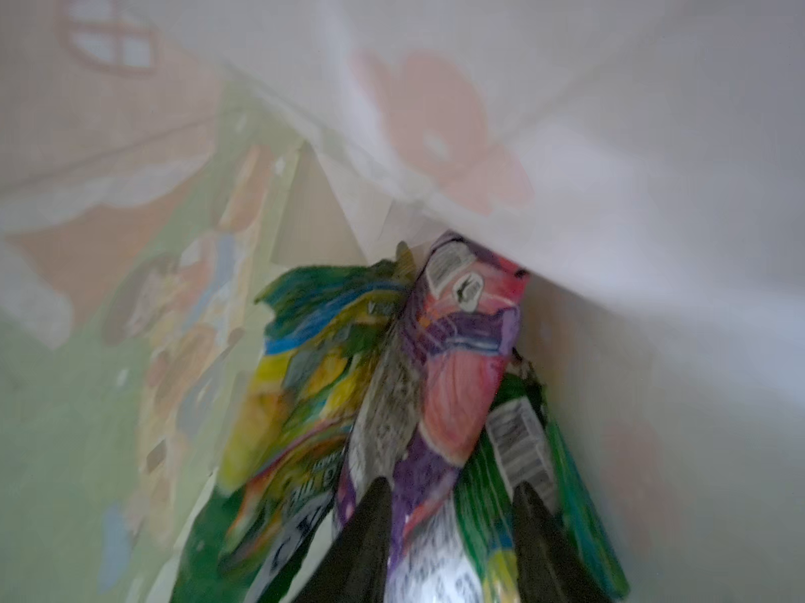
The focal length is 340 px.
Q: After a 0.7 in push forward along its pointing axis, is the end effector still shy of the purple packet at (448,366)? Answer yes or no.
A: yes
